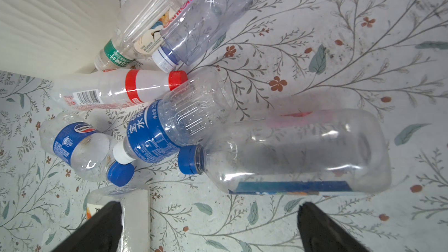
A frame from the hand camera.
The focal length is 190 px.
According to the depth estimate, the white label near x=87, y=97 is 257 mm from the camera.
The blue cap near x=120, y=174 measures 32 mm across.
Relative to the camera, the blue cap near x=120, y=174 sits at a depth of 239 mm.
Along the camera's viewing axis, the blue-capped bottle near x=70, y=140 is 254 mm out.
